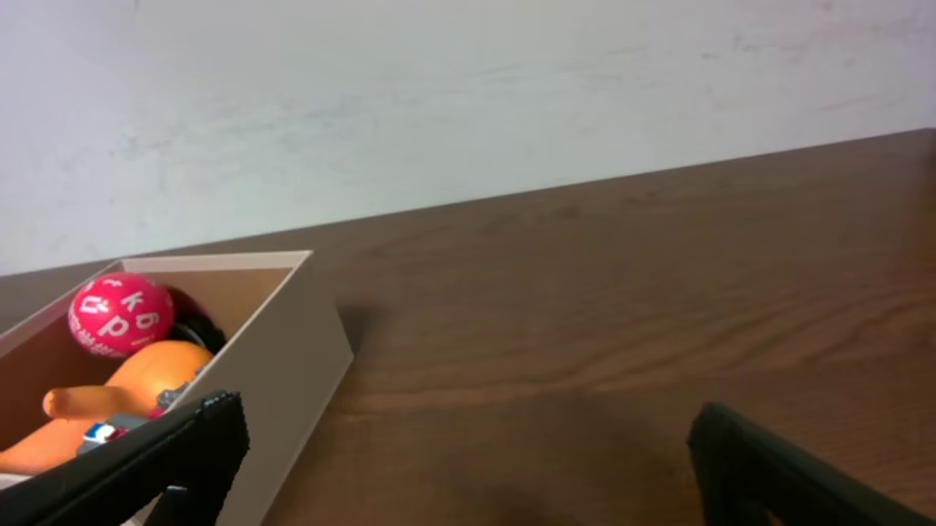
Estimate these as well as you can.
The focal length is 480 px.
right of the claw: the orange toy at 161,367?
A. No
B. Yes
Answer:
A
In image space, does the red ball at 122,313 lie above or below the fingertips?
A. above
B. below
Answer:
A
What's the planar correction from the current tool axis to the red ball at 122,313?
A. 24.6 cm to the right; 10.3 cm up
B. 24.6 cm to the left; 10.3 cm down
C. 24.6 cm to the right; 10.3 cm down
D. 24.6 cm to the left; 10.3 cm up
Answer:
B
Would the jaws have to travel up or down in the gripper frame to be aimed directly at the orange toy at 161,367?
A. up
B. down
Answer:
B
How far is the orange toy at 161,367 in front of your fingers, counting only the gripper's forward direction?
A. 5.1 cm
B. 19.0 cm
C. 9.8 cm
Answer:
B
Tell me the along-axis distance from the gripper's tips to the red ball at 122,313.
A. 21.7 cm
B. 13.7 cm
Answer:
A
